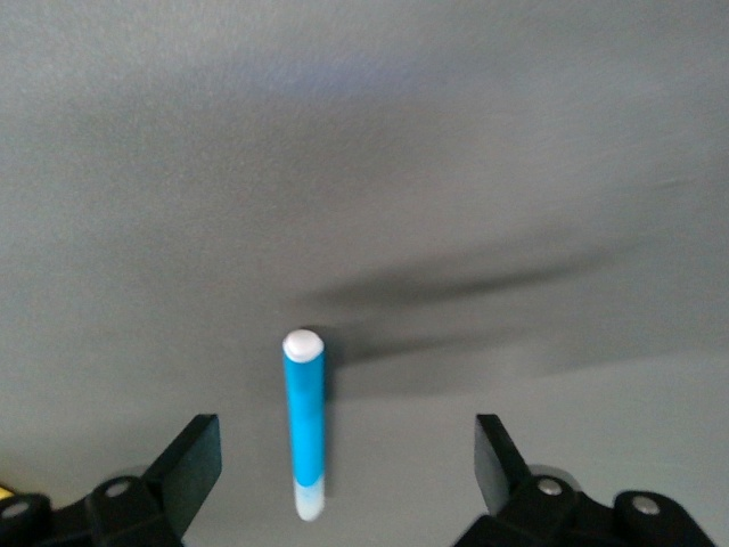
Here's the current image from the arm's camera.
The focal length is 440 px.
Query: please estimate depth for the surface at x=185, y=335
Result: 7.1in.
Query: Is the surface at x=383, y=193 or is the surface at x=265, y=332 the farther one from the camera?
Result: The surface at x=265, y=332.
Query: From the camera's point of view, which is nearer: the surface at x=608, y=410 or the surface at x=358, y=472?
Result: The surface at x=608, y=410.
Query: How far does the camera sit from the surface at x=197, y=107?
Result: 5.0in.
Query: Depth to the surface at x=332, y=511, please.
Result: 10.3in.
